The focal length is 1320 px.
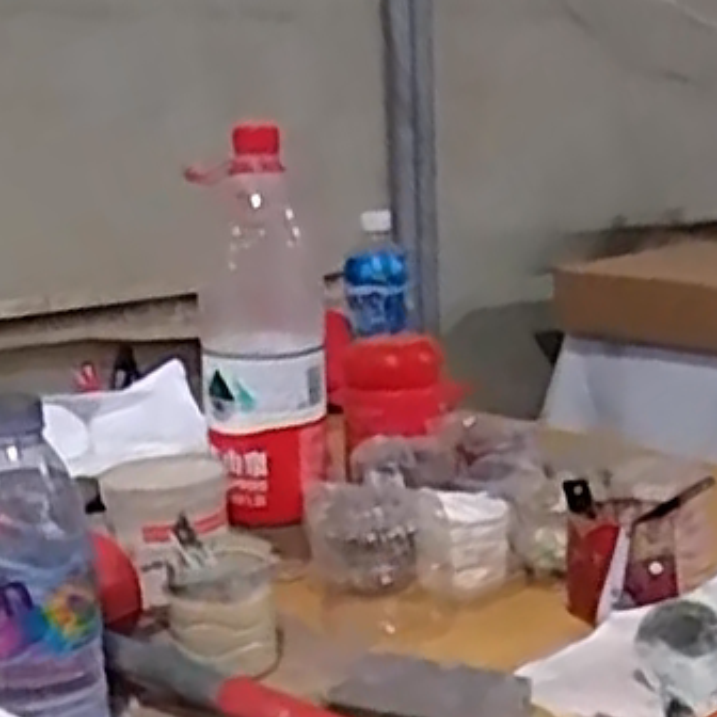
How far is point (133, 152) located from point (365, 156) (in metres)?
0.452

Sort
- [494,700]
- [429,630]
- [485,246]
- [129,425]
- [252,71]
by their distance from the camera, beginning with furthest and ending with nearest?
[485,246] → [252,71] → [129,425] → [429,630] → [494,700]

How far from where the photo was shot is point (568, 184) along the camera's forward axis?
6.590 feet

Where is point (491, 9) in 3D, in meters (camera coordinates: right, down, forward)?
(0.177, -0.457, 1.790)

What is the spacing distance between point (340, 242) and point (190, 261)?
375 millimetres

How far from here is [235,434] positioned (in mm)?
919

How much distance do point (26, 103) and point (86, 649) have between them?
939 millimetres

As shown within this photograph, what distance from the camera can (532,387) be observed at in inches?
77.05

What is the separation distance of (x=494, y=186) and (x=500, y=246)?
3.71 inches

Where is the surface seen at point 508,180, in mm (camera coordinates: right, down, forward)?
(216, -253, 1916)

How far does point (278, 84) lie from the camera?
1.754 m

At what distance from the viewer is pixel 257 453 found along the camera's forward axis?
91.5 cm

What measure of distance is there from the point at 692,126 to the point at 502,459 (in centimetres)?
129.2

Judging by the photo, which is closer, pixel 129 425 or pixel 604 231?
pixel 129 425

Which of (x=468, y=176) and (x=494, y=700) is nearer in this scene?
(x=494, y=700)

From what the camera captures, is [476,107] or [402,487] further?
[476,107]

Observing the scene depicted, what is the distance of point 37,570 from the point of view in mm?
659

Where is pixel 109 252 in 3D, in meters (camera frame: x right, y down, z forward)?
(-0.302, -0.127, 1.645)

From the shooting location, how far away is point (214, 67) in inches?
64.82

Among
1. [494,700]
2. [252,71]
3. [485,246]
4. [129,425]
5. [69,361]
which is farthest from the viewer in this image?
[485,246]

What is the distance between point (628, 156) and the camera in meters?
2.073

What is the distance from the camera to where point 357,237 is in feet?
6.678

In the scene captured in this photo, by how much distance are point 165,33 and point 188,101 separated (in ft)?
0.294
